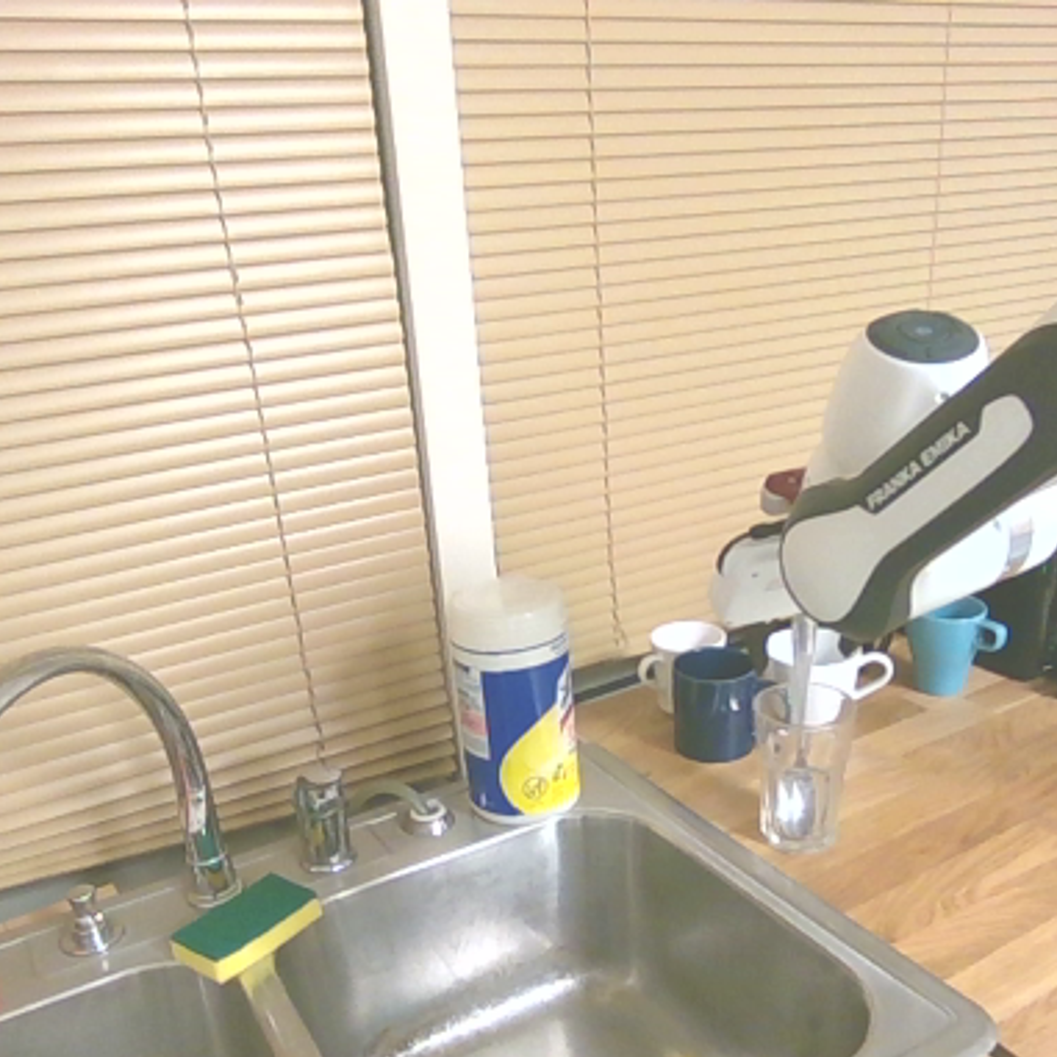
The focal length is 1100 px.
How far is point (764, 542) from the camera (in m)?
0.810
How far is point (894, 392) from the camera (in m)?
0.681
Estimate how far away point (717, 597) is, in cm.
85.1
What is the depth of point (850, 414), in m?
0.713
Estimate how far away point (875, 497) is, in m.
0.611
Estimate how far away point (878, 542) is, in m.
0.619
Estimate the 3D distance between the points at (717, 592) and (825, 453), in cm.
14.1
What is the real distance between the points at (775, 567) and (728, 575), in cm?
3.6
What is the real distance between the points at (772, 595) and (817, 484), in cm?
10.0
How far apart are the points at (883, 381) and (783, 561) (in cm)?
16.7
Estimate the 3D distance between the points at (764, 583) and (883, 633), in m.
0.177
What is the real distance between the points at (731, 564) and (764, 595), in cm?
4.0
